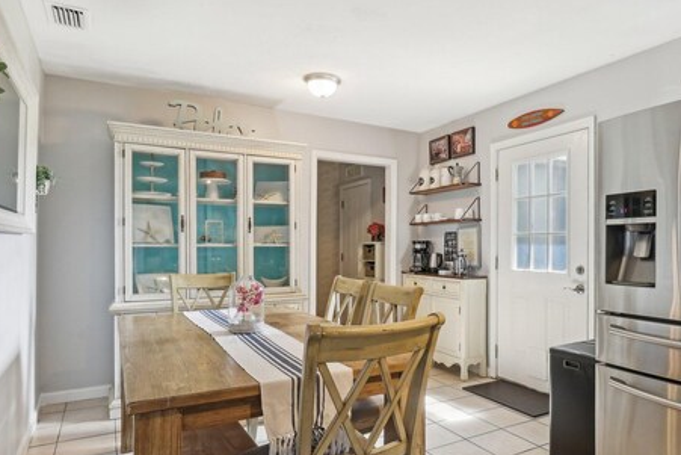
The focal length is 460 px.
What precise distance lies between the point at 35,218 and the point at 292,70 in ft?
6.43

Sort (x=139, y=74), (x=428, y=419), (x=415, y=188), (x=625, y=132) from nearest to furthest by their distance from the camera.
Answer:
1. (x=625, y=132)
2. (x=428, y=419)
3. (x=139, y=74)
4. (x=415, y=188)

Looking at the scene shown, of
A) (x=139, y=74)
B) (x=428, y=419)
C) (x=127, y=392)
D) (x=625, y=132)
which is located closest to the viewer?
(x=127, y=392)

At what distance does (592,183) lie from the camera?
316cm

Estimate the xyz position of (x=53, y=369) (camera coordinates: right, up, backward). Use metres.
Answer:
(-2.11, -1.07, -3.63)

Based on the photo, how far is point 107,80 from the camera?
12.6 feet

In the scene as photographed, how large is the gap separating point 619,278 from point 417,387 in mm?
1358

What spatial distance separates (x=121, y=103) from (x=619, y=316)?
3805 millimetres

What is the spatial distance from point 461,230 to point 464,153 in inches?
29.7

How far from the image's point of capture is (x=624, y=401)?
1985 mm

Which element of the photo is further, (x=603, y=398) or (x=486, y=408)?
(x=486, y=408)

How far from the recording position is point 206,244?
12.8 ft

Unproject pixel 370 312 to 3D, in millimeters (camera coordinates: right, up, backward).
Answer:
(163, -438, -2352)

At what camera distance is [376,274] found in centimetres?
539

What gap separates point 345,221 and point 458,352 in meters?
3.07

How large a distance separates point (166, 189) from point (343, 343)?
304cm

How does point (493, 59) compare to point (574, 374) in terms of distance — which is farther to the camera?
point (493, 59)

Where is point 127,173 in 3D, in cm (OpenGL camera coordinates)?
(-153, 38, -361)

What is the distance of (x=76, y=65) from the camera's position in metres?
3.56

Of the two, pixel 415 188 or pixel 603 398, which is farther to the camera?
pixel 415 188

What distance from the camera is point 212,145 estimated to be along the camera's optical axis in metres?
3.85

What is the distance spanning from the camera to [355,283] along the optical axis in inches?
98.7

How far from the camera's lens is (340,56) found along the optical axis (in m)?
3.23
